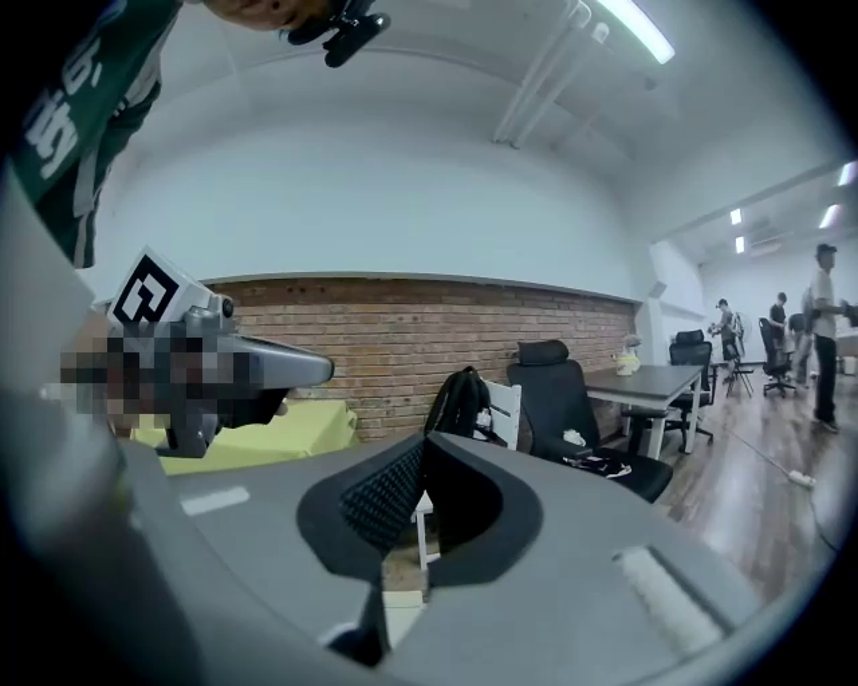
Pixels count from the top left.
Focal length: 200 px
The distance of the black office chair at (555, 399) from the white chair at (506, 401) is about 43.4 cm.
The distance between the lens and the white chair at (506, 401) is 80.2 cm.
